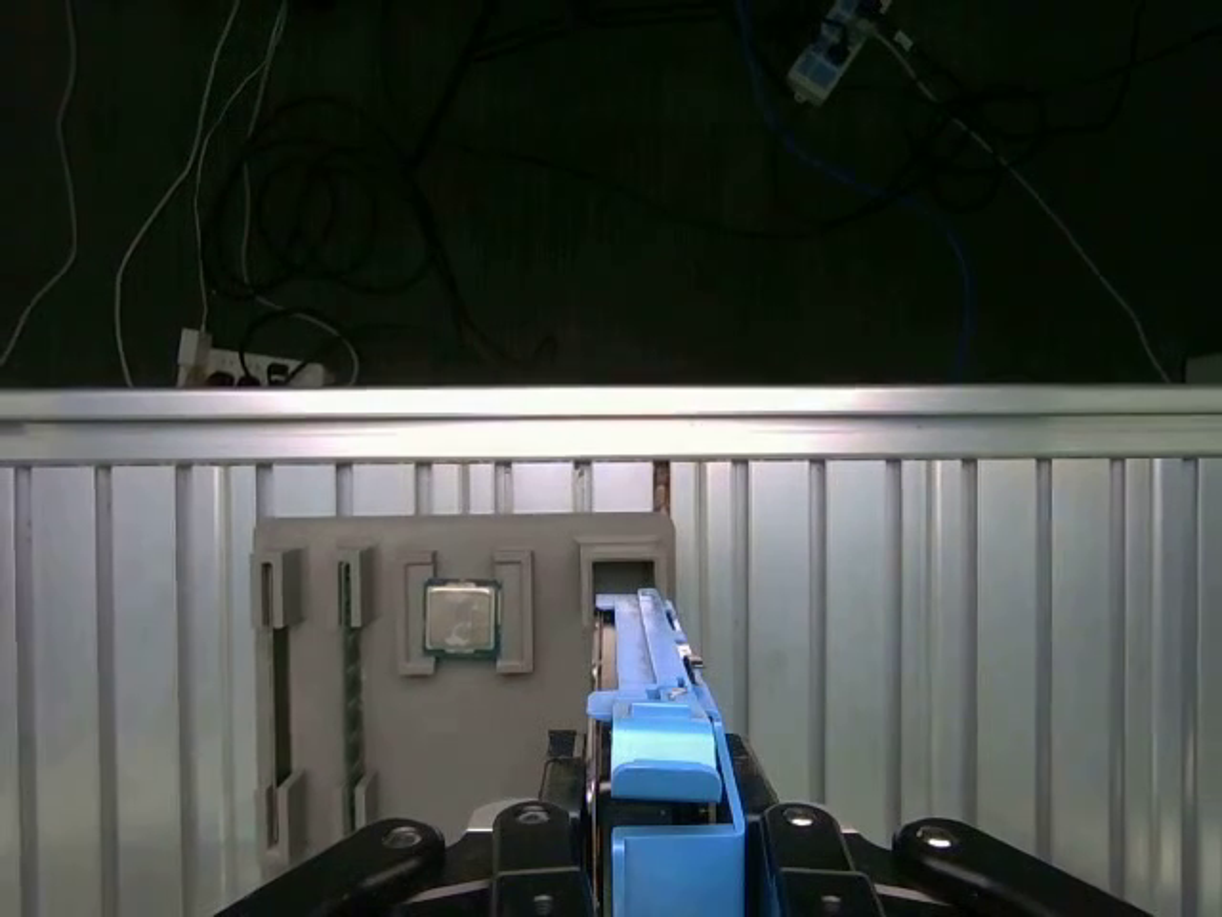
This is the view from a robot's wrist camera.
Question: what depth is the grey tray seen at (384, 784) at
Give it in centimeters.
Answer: It's 37.0 cm away.

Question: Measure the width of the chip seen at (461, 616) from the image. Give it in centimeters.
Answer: That'd be about 3.6 cm.

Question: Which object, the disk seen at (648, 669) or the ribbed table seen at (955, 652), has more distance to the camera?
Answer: The ribbed table lies farther out.

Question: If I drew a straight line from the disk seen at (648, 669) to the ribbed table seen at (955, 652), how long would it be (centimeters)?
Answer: I'd say 27.2 cm.

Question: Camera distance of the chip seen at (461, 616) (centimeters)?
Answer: The depth is 35.8 cm.

